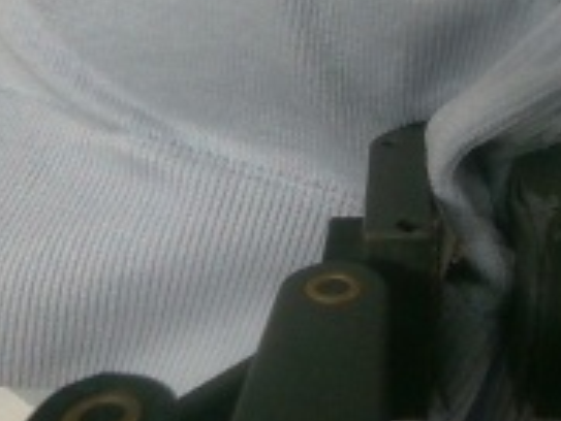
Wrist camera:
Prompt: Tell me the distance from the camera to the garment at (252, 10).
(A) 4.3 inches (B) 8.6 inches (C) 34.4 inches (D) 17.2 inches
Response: (A) 4.3 inches

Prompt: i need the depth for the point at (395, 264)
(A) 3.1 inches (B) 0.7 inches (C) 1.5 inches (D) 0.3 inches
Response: (A) 3.1 inches

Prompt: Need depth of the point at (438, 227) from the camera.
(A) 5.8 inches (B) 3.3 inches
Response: (B) 3.3 inches

